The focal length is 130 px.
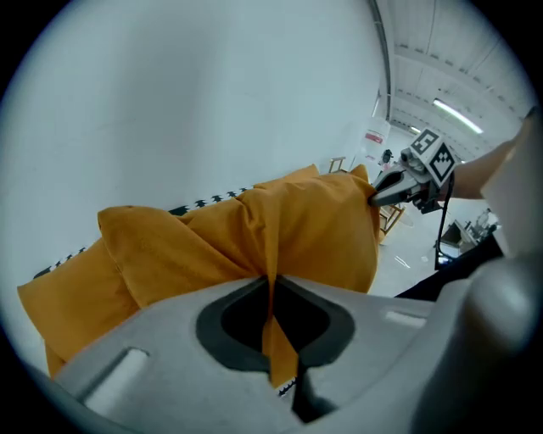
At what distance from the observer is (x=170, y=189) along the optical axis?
1.166 feet

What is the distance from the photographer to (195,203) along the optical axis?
425mm

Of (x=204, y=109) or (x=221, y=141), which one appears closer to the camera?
(x=204, y=109)

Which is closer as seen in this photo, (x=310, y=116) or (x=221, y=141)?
(x=221, y=141)

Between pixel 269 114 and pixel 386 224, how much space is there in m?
1.262

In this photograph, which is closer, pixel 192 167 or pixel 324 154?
pixel 192 167

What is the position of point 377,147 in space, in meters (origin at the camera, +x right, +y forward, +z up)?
(1.170, 1.064, 0.754)

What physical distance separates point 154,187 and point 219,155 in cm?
24.6

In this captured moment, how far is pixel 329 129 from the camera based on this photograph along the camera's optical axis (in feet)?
2.785

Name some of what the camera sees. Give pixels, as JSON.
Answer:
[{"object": "cushion", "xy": [254, 237]}]

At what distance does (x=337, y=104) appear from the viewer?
73.6cm

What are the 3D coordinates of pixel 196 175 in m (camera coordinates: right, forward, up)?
(-0.259, 0.402, 0.146)

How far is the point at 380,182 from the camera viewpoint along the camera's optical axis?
0.762ft

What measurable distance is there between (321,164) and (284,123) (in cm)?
62.9

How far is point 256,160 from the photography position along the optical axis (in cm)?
55.8

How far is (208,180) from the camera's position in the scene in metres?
0.446

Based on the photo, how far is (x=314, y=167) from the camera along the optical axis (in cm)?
79.4

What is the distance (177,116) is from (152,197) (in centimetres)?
26.0
